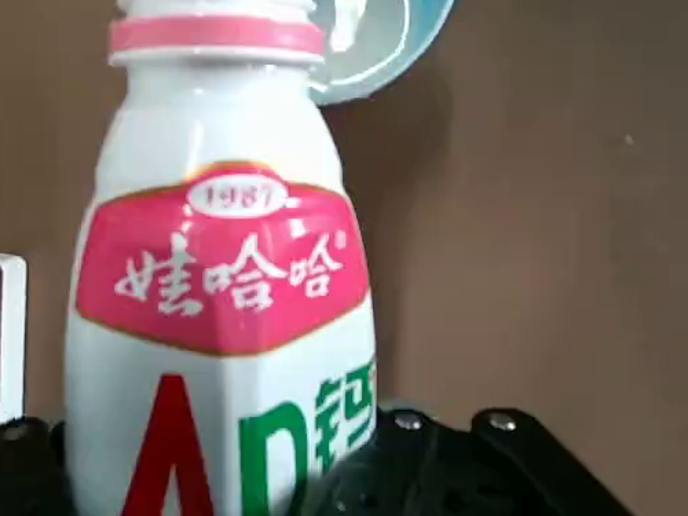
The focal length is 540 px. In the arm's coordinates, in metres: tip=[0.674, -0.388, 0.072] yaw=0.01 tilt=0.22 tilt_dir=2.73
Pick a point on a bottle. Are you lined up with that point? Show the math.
Bottle: at (218, 267)
Going straight down, the gripper lands at: (300, 304)
Gap right in the picture ≈ 0.014 m (as if seen from straight overhead; perspective puts the point's pixel left of the landing spot)
Gap up in the picture ≈ 0.042 m
Picture right, in the arm's axes = (cos(yaw), sin(yaw)) = (cos(0.01), sin(0.01)) = (1.000, 0.010)
Picture up, in the arm's axes = (-sin(yaw), cos(yaw)) = (-0.010, 1.000)
Move = gap right * picture right + gap up * picture up = 0.014 * (1.000, 0.010) + 0.042 * (-0.010, 1.000) = (0.014, 0.042) m
Goal = tip + move = (0.674, -0.388) + (0.014, 0.042) = (0.688, -0.346) m
Distance to move = sqrt(0.014^2 + 0.042^2) = 0.044 m
Lined up (within 0.02 m)? 0.044 >= 0.02, so no
